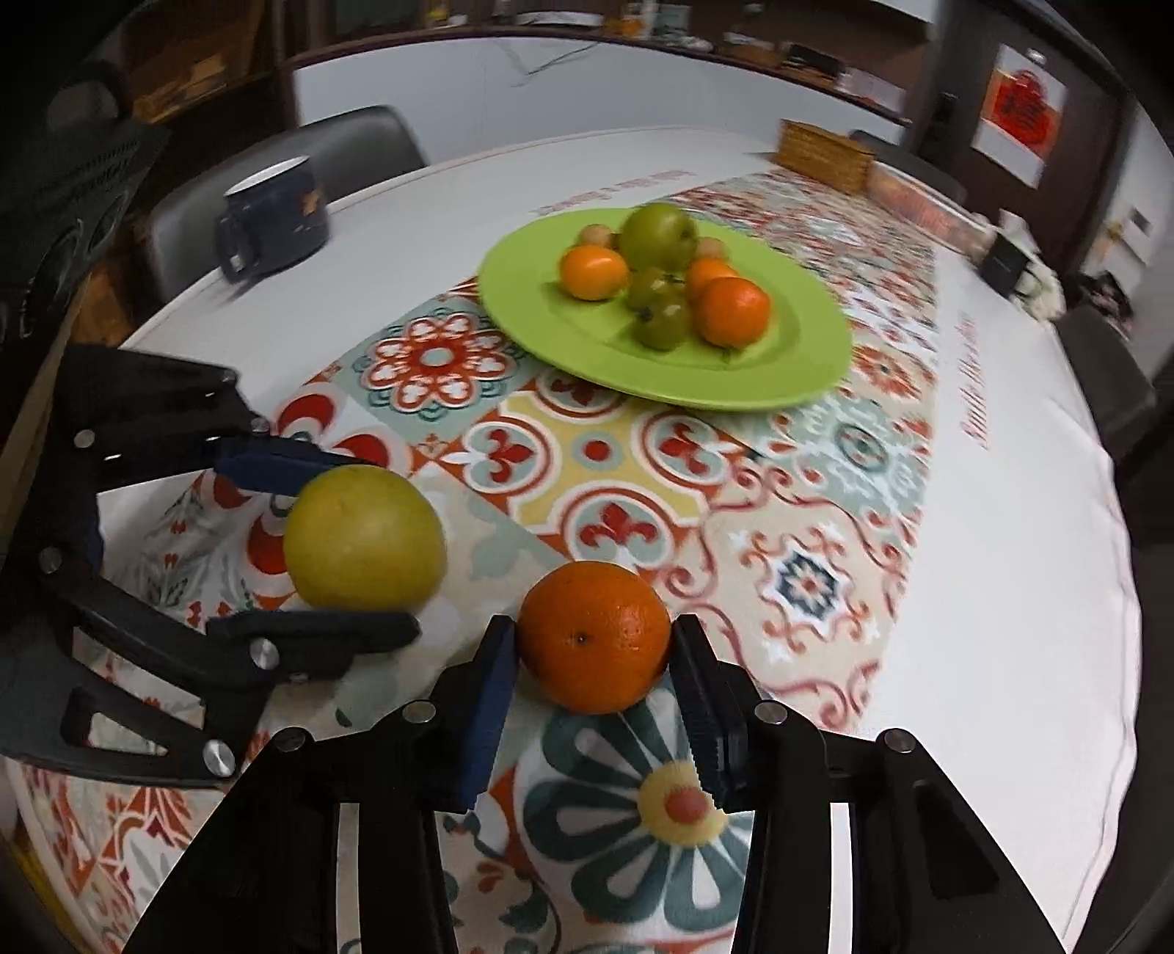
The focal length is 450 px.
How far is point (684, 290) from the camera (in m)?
0.224
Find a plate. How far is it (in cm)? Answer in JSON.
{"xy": [793, 366], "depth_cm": 20.4}
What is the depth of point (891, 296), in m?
0.316
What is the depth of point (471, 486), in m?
0.169
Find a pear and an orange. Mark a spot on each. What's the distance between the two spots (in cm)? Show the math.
Pear: pixel (364, 537), depth ≈ 10.5 cm
Orange: pixel (594, 637), depth ≈ 10.1 cm
Gap in the image plane ≈ 6.3 cm
Depth gap = 10.5 − 10.1 = 0.4 cm
Total distance = √(gap in the image plane² + depth gap²) = √(6.3² + 0.4²) = 6.3 cm
